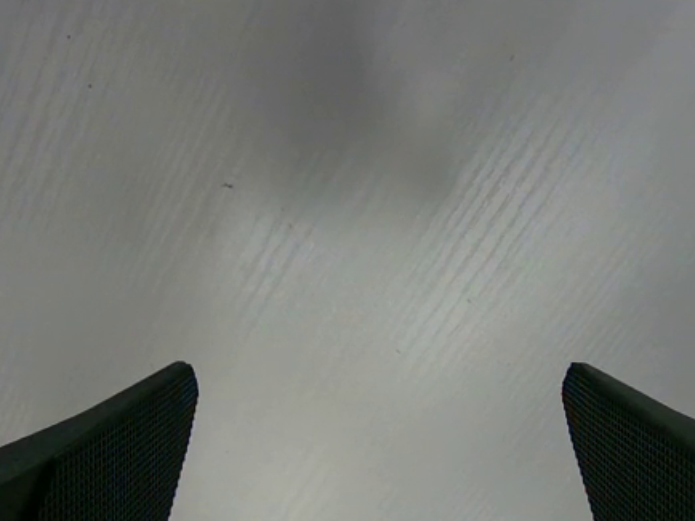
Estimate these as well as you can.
From the lens, pixel (x=160, y=457) is about 128 millimetres away.
The estimated depth of pixel (x=15, y=306) from the camera is 188 millimetres.
distance from pixel (x=580, y=507) to pixel (x=569, y=105) is roughly 171 millimetres
The distance from the camera to pixel (x=112, y=119) comes out to 166 millimetres.
Judging by eye, pixel (x=441, y=96) is 169 millimetres from the camera.
A straight line from pixel (x=112, y=119) to pixel (x=160, y=457) would be 87 millimetres long.
